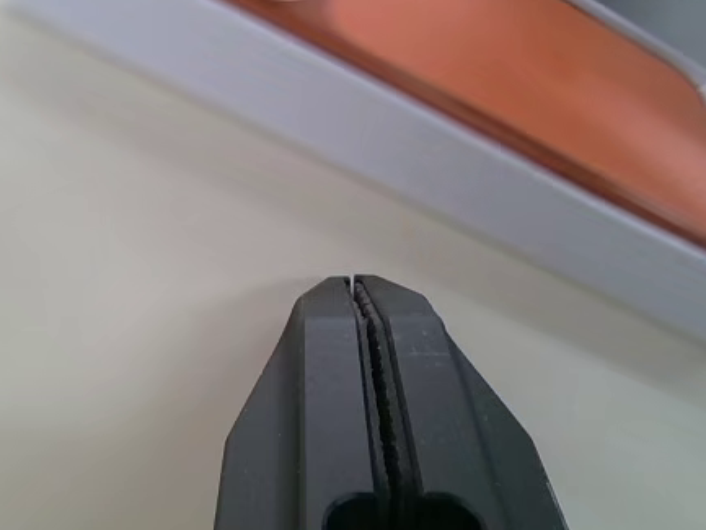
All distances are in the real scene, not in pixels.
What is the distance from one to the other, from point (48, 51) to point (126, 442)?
68mm

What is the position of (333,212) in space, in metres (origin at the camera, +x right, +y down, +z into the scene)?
(-0.004, -0.009, 0.117)

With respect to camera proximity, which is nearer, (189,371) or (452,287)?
(189,371)

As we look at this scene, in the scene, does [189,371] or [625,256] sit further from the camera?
[625,256]

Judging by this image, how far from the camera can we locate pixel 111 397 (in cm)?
8.2

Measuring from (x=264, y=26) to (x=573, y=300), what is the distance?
8.4 cm

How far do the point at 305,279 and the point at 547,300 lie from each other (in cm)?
5.5

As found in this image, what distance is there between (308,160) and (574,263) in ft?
0.20

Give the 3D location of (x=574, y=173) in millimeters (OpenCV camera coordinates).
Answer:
(42, -17, 125)

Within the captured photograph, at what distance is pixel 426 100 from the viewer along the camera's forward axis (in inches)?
4.49

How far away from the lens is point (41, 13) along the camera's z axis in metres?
0.10

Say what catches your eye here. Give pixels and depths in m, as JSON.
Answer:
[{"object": "box wall", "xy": [341, 110], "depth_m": 0.112}]

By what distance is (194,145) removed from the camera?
0.11 m

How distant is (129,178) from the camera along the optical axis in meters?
0.10

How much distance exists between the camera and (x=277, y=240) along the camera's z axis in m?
0.11

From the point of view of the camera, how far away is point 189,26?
103 mm

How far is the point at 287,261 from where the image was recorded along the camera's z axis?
10.6 centimetres
